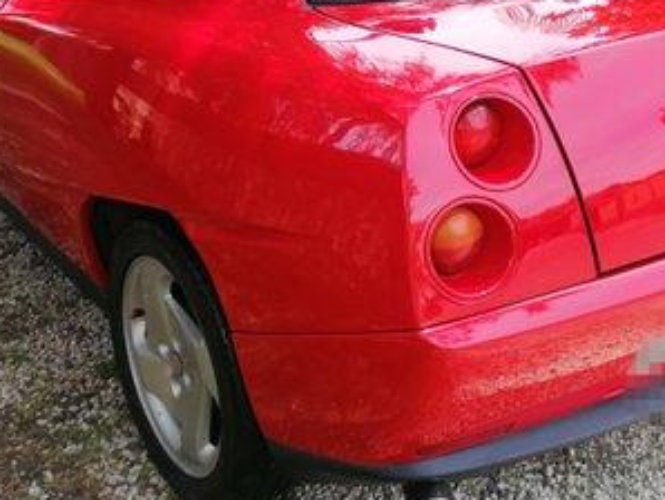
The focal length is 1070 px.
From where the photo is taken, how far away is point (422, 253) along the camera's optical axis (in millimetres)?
1763

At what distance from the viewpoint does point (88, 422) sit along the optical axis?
2.89 metres

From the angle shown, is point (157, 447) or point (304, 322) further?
point (157, 447)

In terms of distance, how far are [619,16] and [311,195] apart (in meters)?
0.73

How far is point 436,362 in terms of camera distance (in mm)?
1787

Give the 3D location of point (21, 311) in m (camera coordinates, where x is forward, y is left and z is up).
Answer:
(3.45, 0.99, -0.19)

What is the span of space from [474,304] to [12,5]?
1.70 metres

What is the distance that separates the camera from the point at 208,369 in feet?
7.57

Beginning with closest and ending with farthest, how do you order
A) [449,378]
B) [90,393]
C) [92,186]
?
1. [449,378]
2. [92,186]
3. [90,393]

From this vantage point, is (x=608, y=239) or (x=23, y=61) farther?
(x=23, y=61)

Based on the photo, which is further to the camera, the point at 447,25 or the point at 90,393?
the point at 90,393

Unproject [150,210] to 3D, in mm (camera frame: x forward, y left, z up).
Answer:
(2336, 394, 86)

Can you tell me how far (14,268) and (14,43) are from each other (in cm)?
112

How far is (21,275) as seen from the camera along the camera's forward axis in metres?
3.68

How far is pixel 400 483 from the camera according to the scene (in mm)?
1947

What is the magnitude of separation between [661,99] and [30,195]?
1785mm

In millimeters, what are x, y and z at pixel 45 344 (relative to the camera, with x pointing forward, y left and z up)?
(3254, 857, -281)

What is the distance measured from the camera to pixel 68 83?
256 cm

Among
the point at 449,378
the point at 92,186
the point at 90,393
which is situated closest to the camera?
the point at 449,378

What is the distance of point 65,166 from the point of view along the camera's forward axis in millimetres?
2632

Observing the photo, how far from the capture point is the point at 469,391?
72.2 inches

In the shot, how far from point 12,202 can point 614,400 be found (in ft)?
6.38

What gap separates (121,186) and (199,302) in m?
0.36
